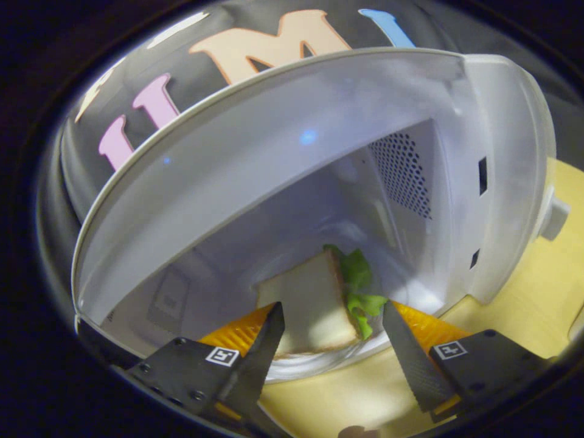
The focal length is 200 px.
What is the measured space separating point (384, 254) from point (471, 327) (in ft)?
0.499

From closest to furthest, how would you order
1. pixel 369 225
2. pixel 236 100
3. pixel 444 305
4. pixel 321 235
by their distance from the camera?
pixel 236 100 → pixel 444 305 → pixel 369 225 → pixel 321 235

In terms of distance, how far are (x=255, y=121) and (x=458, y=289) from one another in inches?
7.92

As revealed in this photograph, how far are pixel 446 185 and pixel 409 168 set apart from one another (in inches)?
1.02

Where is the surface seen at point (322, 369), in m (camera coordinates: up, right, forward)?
(-0.174, 0.020, 0.140)

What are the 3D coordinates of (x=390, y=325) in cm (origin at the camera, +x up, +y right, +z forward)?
(-8.6, 6.5, 10.3)

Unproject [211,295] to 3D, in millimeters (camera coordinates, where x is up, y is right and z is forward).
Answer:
(-135, -135, 269)

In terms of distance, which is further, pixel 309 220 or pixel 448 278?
pixel 309 220

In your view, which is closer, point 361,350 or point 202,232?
point 202,232

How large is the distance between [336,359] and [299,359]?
36 mm

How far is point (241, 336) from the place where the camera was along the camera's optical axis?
9.2cm

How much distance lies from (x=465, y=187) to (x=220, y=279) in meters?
0.339

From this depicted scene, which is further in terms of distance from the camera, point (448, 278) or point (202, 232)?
point (448, 278)

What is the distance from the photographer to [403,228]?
13.3cm

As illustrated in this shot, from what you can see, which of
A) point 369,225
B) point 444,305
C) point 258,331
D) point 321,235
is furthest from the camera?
point 321,235

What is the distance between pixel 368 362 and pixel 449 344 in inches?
5.97

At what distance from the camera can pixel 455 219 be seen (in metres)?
0.075

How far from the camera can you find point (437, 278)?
0.117m

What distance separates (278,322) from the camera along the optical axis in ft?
0.418

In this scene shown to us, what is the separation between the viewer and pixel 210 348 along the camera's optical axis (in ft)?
0.227

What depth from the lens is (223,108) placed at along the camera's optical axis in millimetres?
43

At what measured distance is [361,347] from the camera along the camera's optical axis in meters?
0.136

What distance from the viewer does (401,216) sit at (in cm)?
12.8
